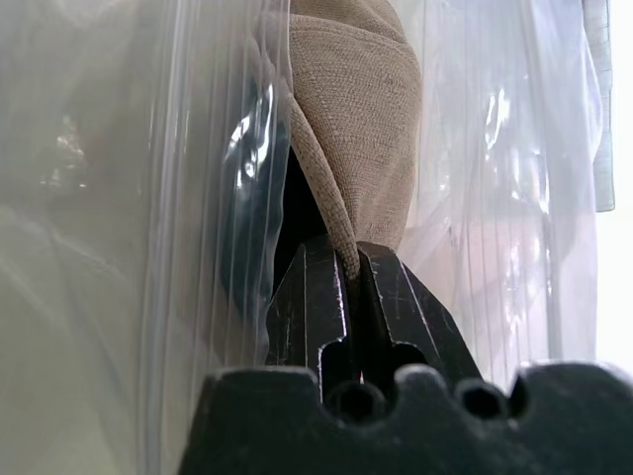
In this image, which is closer: the cap seen at (356, 120) or point (511, 426)?

Point (511, 426) is nearer.

Point (341, 105) — depth?

Looks like 10.0 centimetres.

Estimate the distance that separates point (378, 73) and the cap seen at (356, 120).

It comes to 2.0 centimetres.

Report the depth value at point (306, 129).

Somewhere near 9.0 centimetres.

